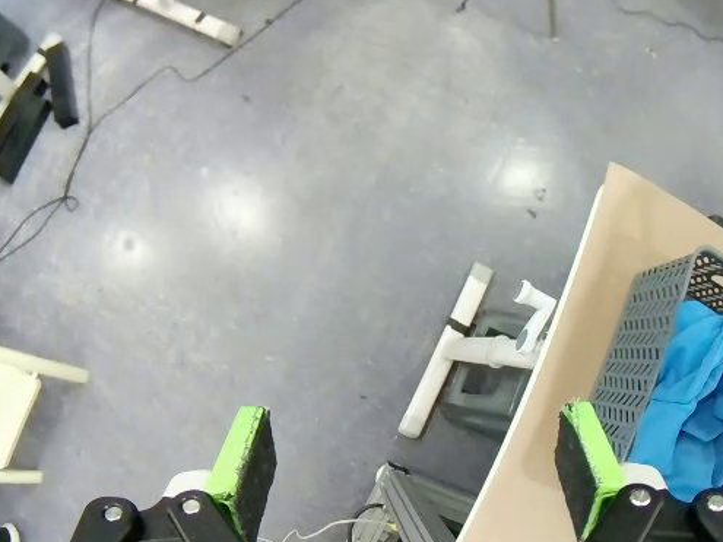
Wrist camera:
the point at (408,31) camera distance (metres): 1.53
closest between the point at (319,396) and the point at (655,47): point at (319,396)
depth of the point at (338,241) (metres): 1.44
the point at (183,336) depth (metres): 1.37
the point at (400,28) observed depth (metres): 1.53
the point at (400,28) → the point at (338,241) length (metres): 0.70
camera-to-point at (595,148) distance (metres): 1.54
